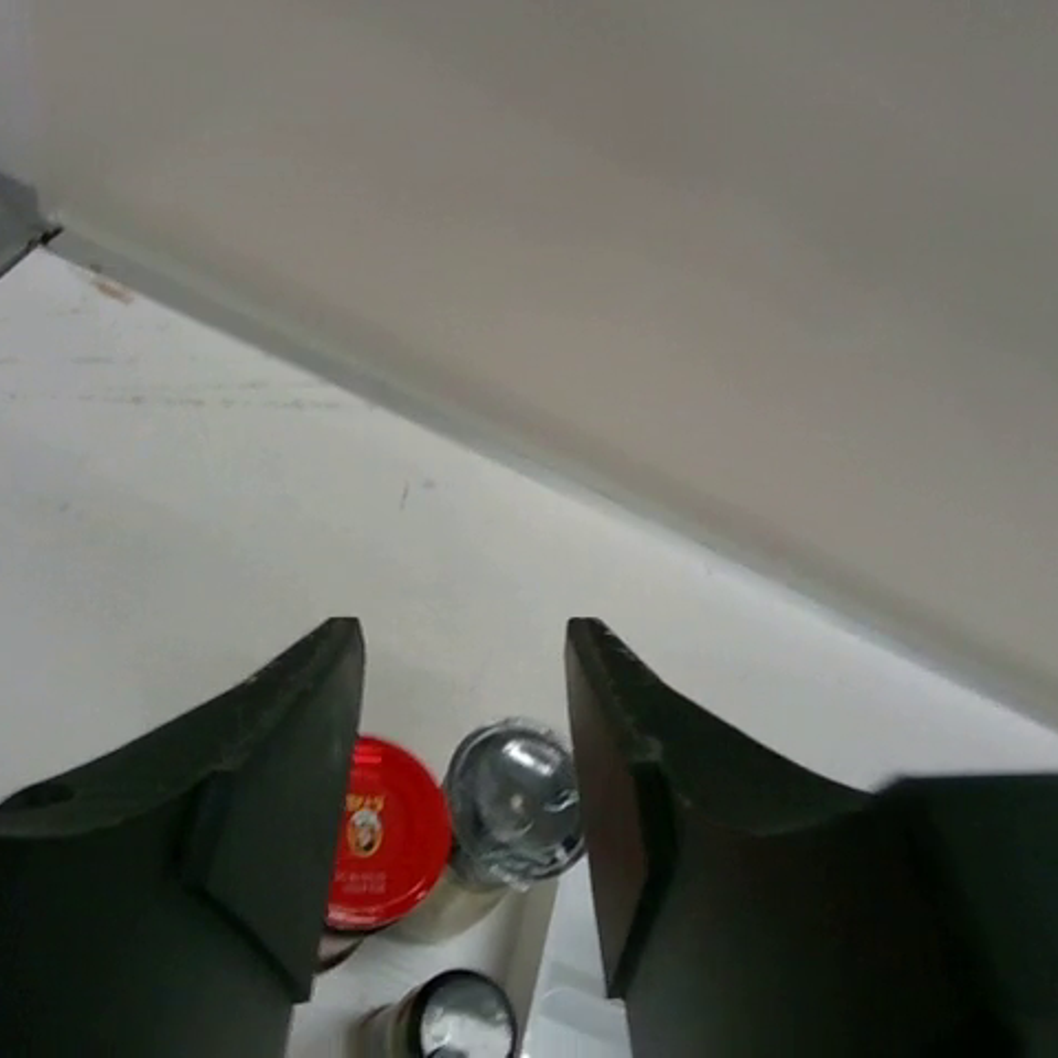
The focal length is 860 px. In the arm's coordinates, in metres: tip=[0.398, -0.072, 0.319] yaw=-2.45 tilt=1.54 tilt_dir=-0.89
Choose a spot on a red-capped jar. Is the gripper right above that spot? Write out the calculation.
Red-capped jar: pixel (395, 836)
Where the gripper would land: (220, 975)
Gap right in the picture ≈ 0.038 m
Gap up in the picture ≈ 0.023 m
Picture right, in the arm's axes = (cos(yaw), sin(yaw)) = (cos(-2.45), sin(-2.45)) = (-0.770, -0.638)
Picture up, in the arm's axes = (-sin(yaw), cos(yaw)) = (0.638, -0.770)
Move = gap right × picture right + gap up × picture up = 0.038 × (-0.770, -0.638) + 0.023 × (0.638, -0.770) = (-0.015, -0.042) m
Target = tip + move = (0.398, -0.072) + (-0.015, -0.042) = (0.383, -0.114) m
Length of the move = √((-0.015)² + (-0.042)²) = 0.045 m
Lined up (within 0.02 m)? 0.045 ≥ 0.02, so no
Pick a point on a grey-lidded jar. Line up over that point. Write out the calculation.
Grey-lidded jar: pixel (512, 781)
Where the gripper would land: (220, 975)
Gap right in the picture ≈ 0.083 m
Gap up in the picture ≈ 0.051 m
Picture right, in the arm's axes = (cos(yaw), sin(yaw)) = (cos(-2.45), sin(-2.45)) = (-0.770, -0.638)
Picture up, in the arm's axes = (-sin(yaw), cos(yaw)) = (0.638, -0.770)
Move = gap right × picture right + gap up × picture up = 0.083 × (-0.770, -0.638) + 0.051 × (0.638, -0.770) = (-0.031, -0.092) m
Target = tip + move = (0.398, -0.072) + (-0.031, -0.092) = (0.367, -0.164) m
Length of the move = √((-0.031)² + (-0.092)²) = 0.097 m
Lined up before the move (within 0.02 m)? 0.097 ≥ 0.02, so no
